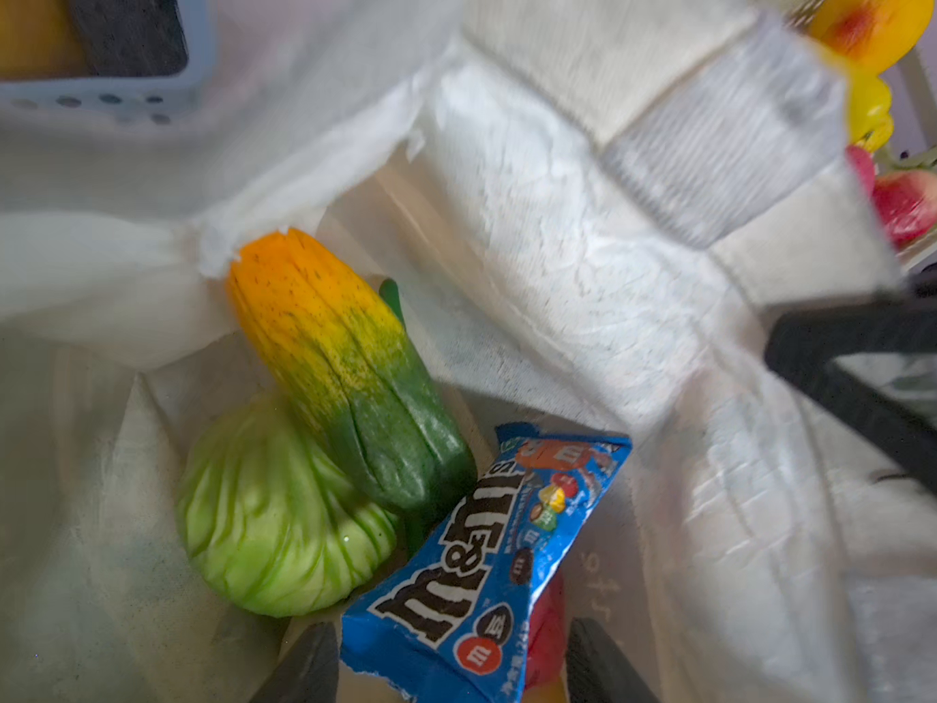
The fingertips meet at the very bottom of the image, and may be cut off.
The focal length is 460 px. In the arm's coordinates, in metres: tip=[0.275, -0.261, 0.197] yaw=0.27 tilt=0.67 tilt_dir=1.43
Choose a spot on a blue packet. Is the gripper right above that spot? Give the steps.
Blue packet: pixel (485, 560)
Where the gripper would land: (385, 576)
Gap right in the image ≈ 0.033 m
Gap up in the image ≈ 0.004 m
Image right, in the arm's axes = (cos(yaw), sin(yaw)) = (cos(0.27), sin(0.27)) = (0.964, 0.267)
Image up, in the arm's axes = (-sin(yaw), cos(yaw)) = (-0.267, 0.964)
Move = gap right × image right + gap up × image up = 0.033 × (0.964, 0.267) + 0.004 × (-0.267, 0.964) = (0.031, 0.013) m
Target = tip + move = (0.275, -0.261) + (0.031, 0.013) = (0.306, -0.248) m
Length of the move = √(0.031² + 0.013²) = 0.034 m
Lined up (within 0.02 m)? 0.034 ≥ 0.02, so no
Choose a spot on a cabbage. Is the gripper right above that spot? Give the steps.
Cabbage: pixel (268, 539)
Where the gripper would land: (385, 576)
Gap right in the image ≈ -0.040 m
Gap up in the image ≈ 0.009 m
Image right, in the arm's axes = (cos(yaw), sin(yaw)) = (cos(0.27), sin(0.27)) = (0.964, 0.267)
Image up, in the arm's axes = (-sin(yaw), cos(yaw)) = (-0.267, 0.964)
Move = gap right × image right + gap up × image up = -0.040 × (0.964, 0.267) + 0.009 × (-0.267, 0.964) = (-0.041, -0.002) m
Target = tip + move = (0.275, -0.261) + (-0.041, -0.002) = (0.234, -0.263) m
Length of the move = √((-0.041)² + (-0.002)²) = 0.041 m
Lined up (within 0.02 m)? 0.041 ≥ 0.02, so no
